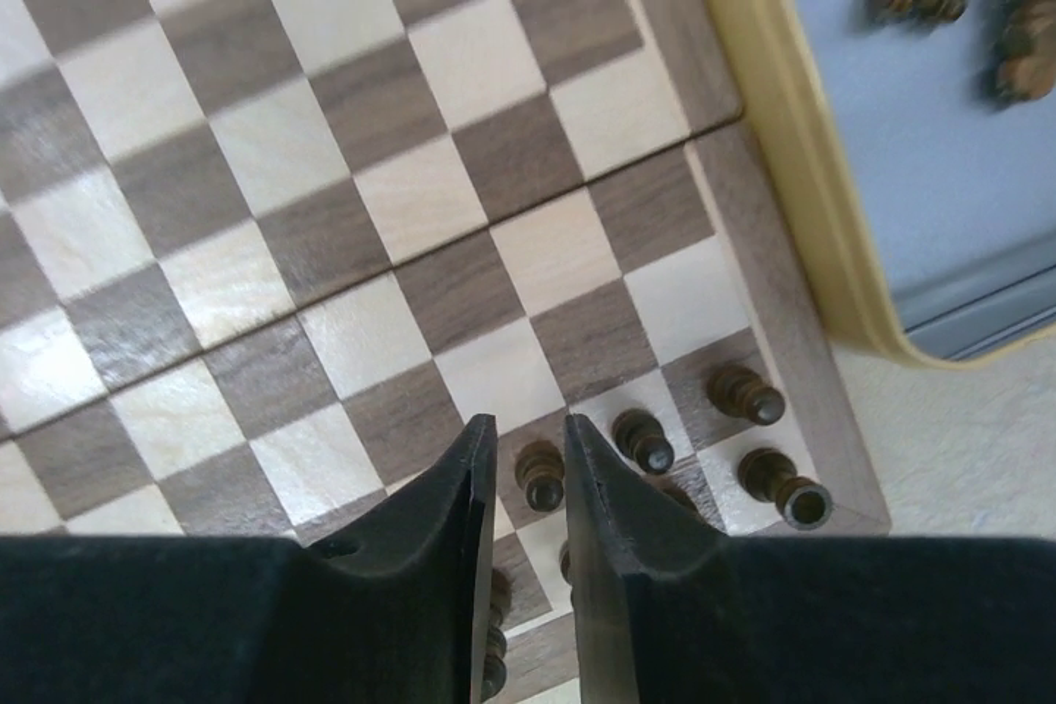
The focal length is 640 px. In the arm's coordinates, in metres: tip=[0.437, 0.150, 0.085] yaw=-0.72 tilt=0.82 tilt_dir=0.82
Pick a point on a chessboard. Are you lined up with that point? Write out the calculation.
Chessboard: at (307, 226)
Going straight down, the gripper lands at: (527, 401)
Offset right in the picture ~ -0.063 m
Offset up in the picture ~ 0.052 m
Picture right, in the arm's axes = (cos(yaw), sin(yaw)) = (cos(-0.72), sin(-0.72)) = (0.752, -0.659)
Picture up, in the arm's axes = (-sin(yaw), cos(yaw)) = (0.659, 0.752)
Move = offset right * picture right + offset up * picture up = -0.063 * (0.752, -0.659) + 0.052 * (0.659, 0.752) = (-0.013, 0.081) m
New position = tip + move = (0.437, 0.150) + (-0.013, 0.081) = (0.424, 0.231) m
Length of the move = sqrt((-0.013)**2 + 0.081**2) = 0.082 m
Lined up (within 0.02 m)? 0.082 >= 0.02, so no
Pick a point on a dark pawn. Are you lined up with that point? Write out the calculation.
Dark pawn: at (643, 446)
Going straight down, the gripper lands at: (527, 401)
Offset right in the picture ~ 0.031 m
Offset up in the picture ~ -0.010 m
Picture right, in the arm's axes = (cos(yaw), sin(yaw)) = (cos(-0.72), sin(-0.72)) = (0.752, -0.659)
Picture up, in the arm's axes = (-sin(yaw), cos(yaw)) = (0.659, 0.752)
Move = offset right * picture right + offset up * picture up = 0.031 * (0.752, -0.659) + (-0.010) * (0.659, 0.752) = (0.017, -0.028) m
New position = tip + move = (0.437, 0.150) + (0.017, -0.028) = (0.454, 0.122) m
Length of the move = sqrt(0.017**2 + (-0.028)**2) = 0.033 m
Lined up (within 0.02 m)? 0.033 >= 0.02, so no
